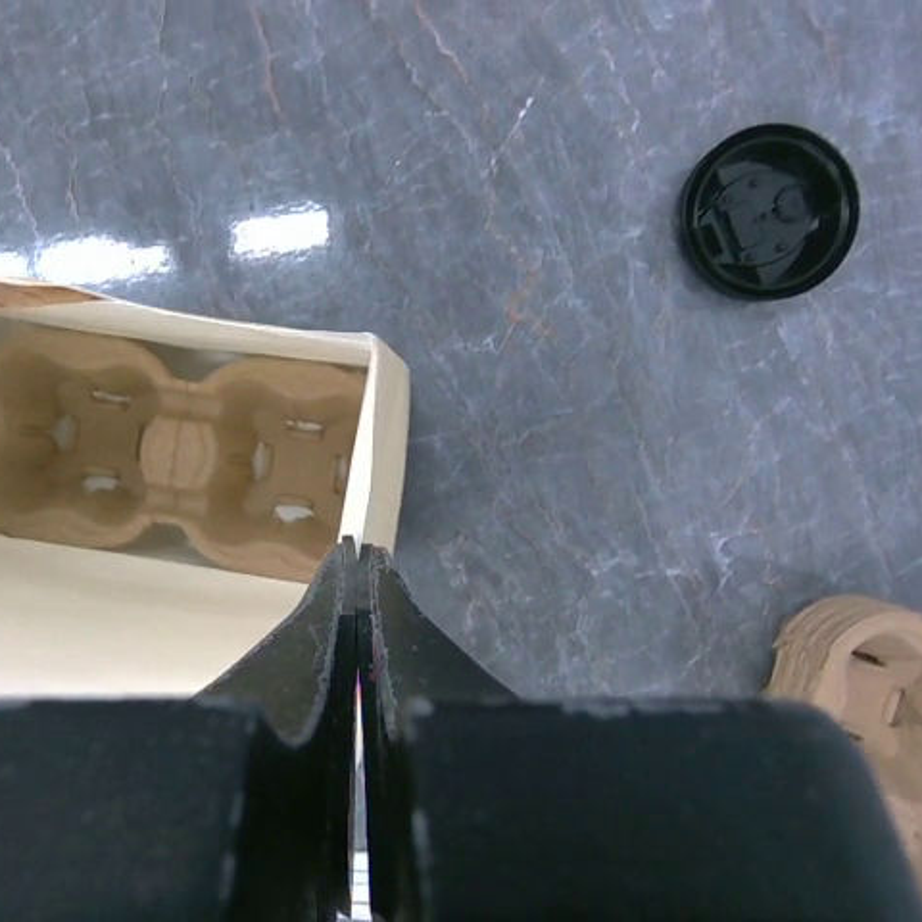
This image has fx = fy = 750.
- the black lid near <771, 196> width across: 9.2 cm
